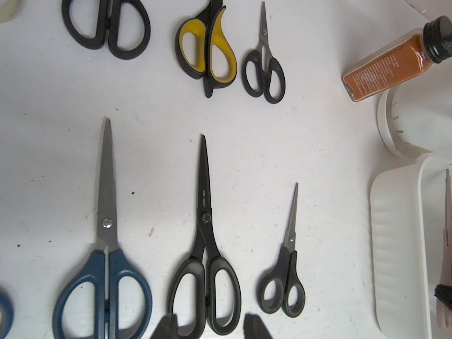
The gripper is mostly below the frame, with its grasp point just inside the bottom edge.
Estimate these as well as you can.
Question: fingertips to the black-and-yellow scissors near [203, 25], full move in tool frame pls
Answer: left 0.9 centimeters / up 12.2 centimeters / forward 21.3 centimeters

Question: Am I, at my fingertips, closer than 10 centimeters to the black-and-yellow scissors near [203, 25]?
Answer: no

